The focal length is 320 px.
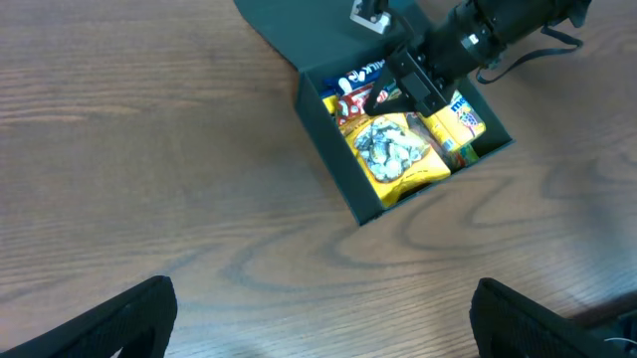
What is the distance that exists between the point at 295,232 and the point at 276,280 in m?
0.06

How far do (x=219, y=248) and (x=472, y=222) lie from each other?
0.32 metres

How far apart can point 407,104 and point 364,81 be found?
0.09 m

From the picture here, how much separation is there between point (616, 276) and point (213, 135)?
574 mm

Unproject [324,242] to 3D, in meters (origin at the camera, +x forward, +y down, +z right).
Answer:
(0.386, 0.075, 0.005)

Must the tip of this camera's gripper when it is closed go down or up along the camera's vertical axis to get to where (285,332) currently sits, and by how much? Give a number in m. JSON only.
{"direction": "down", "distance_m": 0.133}

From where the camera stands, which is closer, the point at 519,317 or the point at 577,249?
the point at 519,317

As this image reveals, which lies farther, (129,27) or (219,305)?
(129,27)

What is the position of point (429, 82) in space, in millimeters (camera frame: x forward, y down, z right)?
(290, -88, 98)

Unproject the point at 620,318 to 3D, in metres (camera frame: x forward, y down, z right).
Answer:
(0.400, 0.174, 0.374)

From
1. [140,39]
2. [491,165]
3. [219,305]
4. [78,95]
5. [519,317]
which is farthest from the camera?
[491,165]

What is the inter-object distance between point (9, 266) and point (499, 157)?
1.981 ft

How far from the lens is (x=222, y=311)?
34.6cm

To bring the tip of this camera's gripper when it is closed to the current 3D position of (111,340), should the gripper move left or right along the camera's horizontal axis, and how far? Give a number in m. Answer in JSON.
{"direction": "left", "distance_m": 0.044}

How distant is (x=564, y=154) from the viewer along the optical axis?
0.49 metres

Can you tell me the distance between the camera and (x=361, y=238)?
15.57 inches

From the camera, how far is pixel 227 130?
0.41m

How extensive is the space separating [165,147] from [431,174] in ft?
1.04

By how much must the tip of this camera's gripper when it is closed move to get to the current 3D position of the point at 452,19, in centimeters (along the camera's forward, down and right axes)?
(17.2, -16.7, 11.1)

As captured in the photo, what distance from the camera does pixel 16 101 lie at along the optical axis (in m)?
0.37

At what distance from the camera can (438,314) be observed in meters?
0.38

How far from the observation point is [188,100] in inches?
16.13

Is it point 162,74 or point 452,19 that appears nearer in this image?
point 452,19

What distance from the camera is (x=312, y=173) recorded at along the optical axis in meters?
0.41

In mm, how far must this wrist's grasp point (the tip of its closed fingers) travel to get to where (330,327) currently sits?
296

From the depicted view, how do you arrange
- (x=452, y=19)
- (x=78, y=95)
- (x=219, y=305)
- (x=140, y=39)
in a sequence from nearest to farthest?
1. (x=452, y=19)
2. (x=219, y=305)
3. (x=78, y=95)
4. (x=140, y=39)

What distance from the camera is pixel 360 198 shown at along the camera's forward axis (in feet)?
1.20
